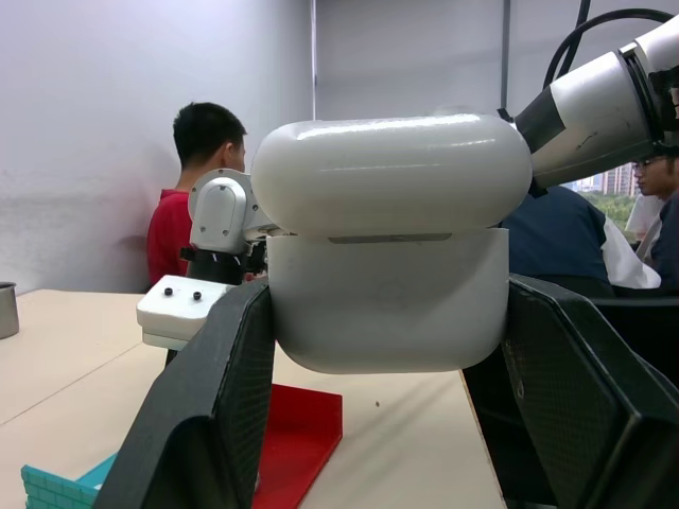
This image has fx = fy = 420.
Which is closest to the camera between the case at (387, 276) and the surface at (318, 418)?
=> the case at (387, 276)
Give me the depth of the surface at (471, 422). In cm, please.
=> around 36.3 cm
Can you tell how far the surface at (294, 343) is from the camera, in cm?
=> around 9.1 cm
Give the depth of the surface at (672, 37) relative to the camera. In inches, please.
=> around 9.3 in
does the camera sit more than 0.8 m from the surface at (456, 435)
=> no
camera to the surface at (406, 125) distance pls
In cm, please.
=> around 7.7 cm
